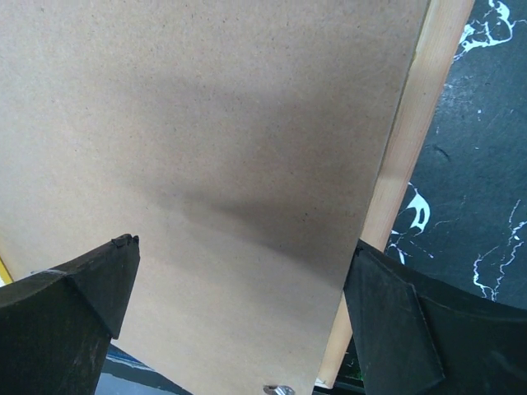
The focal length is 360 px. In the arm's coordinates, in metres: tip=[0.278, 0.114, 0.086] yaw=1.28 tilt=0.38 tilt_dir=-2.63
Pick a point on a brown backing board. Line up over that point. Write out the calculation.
Brown backing board: pixel (175, 123)
Where the gripper would land: (244, 226)
Error right in the picture ≈ -0.030 m
Error up in the picture ≈ 0.042 m
Picture right, in the arm's axes = (cos(yaw), sin(yaw)) = (cos(1.28), sin(1.28)) = (0.287, 0.958)
Picture up, in the arm's axes = (-sin(yaw), cos(yaw)) = (-0.958, 0.287)
Move = error right × picture right + error up × picture up = -0.030 × (0.287, 0.958) + 0.042 × (-0.958, 0.287) = (-0.049, -0.017) m
New position = tip + move = (0.278, 0.114) + (-0.049, -0.017) = (0.229, 0.097) m
Distance to move = √((-0.049)² + (-0.017)²) = 0.052 m
Lined up before the move (within 0.02 m)? 0.052 ≥ 0.02, so no
